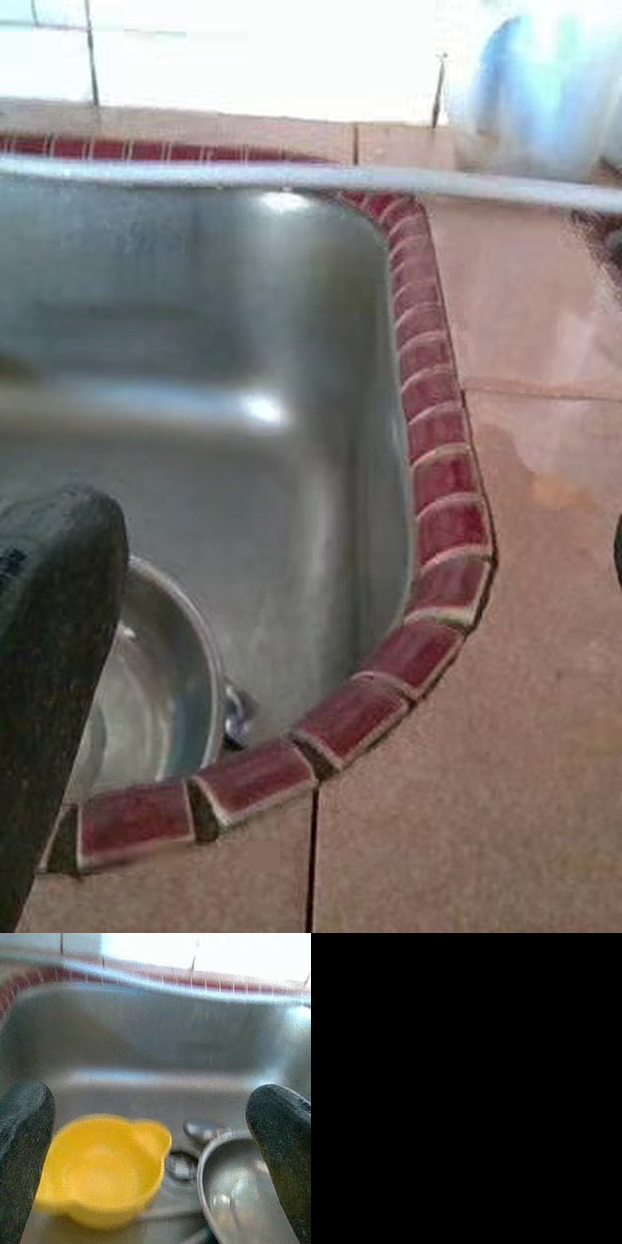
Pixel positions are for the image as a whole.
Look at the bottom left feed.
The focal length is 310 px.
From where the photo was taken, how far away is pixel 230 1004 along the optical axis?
402mm

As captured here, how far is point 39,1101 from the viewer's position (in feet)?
0.274

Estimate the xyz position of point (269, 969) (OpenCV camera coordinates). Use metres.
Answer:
(0.176, -0.184, 0.478)

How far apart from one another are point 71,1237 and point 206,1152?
15.0 cm

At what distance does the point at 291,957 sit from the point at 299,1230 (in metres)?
0.492

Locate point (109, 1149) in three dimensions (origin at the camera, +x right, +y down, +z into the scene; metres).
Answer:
(-0.048, 0.063, 0.315)

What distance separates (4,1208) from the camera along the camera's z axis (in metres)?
0.065

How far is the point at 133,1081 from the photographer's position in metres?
0.435

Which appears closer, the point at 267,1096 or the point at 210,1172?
the point at 267,1096

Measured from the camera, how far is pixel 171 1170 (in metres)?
0.356

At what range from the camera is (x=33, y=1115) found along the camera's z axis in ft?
0.255

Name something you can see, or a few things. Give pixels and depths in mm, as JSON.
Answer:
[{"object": "yellow bowl", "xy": [97, 1169], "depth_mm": 302}]

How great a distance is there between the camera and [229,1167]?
33.8 centimetres

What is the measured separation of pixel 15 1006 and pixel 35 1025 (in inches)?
1.71

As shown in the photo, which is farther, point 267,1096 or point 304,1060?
point 304,1060

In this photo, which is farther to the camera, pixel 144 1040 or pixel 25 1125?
pixel 144 1040

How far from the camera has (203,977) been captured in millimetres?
414

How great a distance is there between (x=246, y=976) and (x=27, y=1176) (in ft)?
1.501
